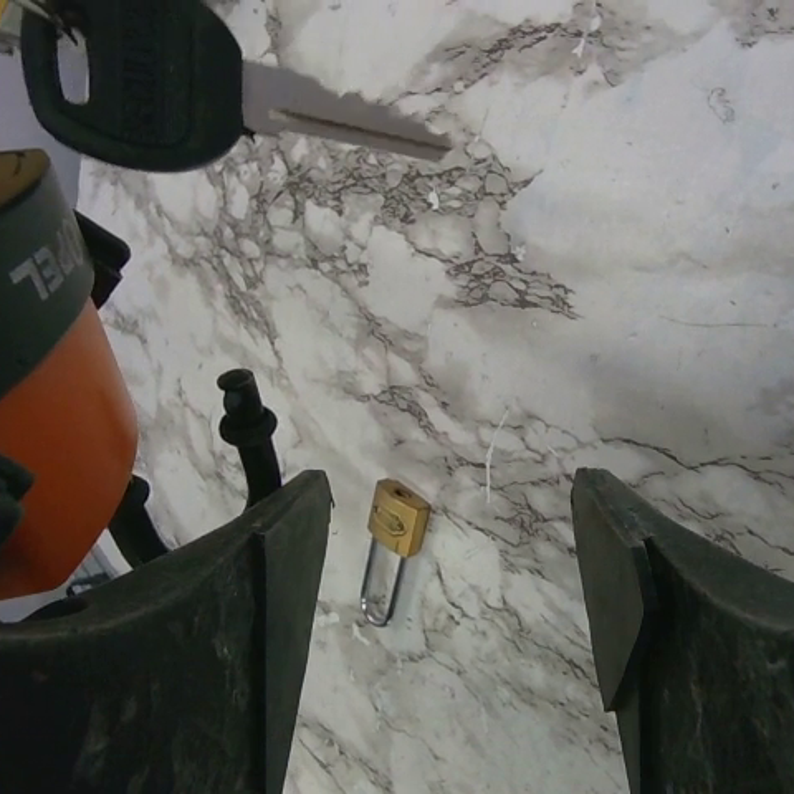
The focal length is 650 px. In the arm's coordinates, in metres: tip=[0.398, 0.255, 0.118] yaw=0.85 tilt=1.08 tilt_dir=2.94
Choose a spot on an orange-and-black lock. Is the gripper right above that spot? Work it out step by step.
Orange-and-black lock: pixel (38, 392)
Where the gripper would land: (655, 450)
Offset right in the image ~ 0.022 m (measured parallel to the ground, though from here the point appears left of the landing spot)
Offset up in the image ~ 0.019 m
Image right, in the arm's axes = (cos(yaw), sin(yaw)) = (cos(0.85), sin(0.85)) = (0.660, 0.751)
Image up, in the arm's axes = (-sin(yaw), cos(yaw)) = (-0.751, 0.660)
Move = offset right * image right + offset up * image up = 0.022 * (0.660, 0.751) + 0.019 * (-0.751, 0.660) = (0.000, 0.029) m
Target = tip + move = (0.398, 0.255) + (0.000, 0.029) = (0.398, 0.284) m
Length of the move = sqrt(0.000**2 + 0.029**2) = 0.029 m
Lined up (within 0.02 m)? 0.029 >= 0.02, so no
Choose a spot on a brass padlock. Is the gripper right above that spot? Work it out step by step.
Brass padlock: pixel (399, 516)
Where the gripper would land: (655, 450)
Offset right in the image ~ -0.122 m
Offset up in the image ~ -0.035 m
Image right, in the arm's axes = (cos(yaw), sin(yaw)) = (cos(0.85), sin(0.85)) = (0.660, 0.751)
Image up, in the arm's axes = (-sin(yaw), cos(yaw)) = (-0.751, 0.660)
Move = offset right * image right + offset up * image up = -0.122 * (0.660, 0.751) + (-0.035) * (-0.751, 0.660) = (-0.054, -0.115) m
Target = tip + move = (0.398, 0.255) + (-0.054, -0.115) = (0.344, 0.140) m
Length of the move = sqrt((-0.054)**2 + (-0.115)**2) = 0.127 m
Lined up (within 0.02 m)? 0.127 >= 0.02, so no
